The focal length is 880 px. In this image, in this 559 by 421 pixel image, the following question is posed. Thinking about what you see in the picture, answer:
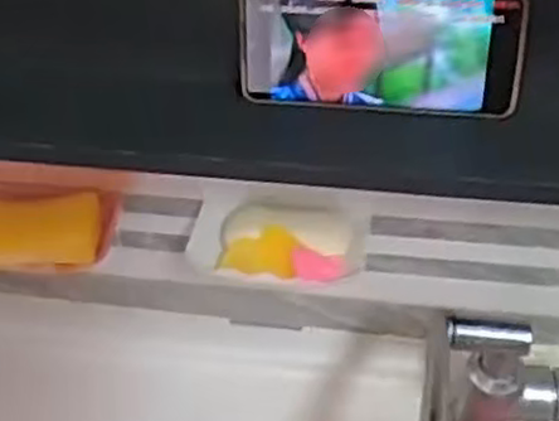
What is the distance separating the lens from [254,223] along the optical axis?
64.9 centimetres

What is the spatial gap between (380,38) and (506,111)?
0.290 feet

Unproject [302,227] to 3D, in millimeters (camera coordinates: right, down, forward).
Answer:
(17, 13, 648)

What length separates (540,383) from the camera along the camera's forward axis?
64.2 centimetres

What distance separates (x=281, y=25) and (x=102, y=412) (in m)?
0.371

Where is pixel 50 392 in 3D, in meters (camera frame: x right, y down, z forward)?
(-0.186, 0.148, 0.712)

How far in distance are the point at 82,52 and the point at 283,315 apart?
29.0 centimetres

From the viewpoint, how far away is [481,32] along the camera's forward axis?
1.683ft

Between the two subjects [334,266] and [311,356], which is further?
[311,356]

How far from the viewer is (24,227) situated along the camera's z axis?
0.666 metres

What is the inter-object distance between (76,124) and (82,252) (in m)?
0.165

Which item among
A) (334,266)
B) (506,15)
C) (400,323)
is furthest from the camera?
(400,323)

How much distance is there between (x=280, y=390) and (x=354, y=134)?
0.763 feet

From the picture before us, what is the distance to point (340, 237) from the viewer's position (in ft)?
2.113

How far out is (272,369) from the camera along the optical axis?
0.766m

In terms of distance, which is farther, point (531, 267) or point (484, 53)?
point (531, 267)

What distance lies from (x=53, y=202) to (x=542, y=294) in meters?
0.393

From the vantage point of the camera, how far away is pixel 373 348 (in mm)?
770

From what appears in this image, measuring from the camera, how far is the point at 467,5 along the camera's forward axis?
1.666 ft

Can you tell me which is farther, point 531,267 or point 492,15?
point 531,267

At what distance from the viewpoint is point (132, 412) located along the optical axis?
73.7cm

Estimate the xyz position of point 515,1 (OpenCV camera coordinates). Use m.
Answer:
(0.134, -0.118, 0.502)

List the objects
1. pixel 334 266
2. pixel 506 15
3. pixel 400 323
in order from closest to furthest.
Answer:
pixel 506 15, pixel 334 266, pixel 400 323
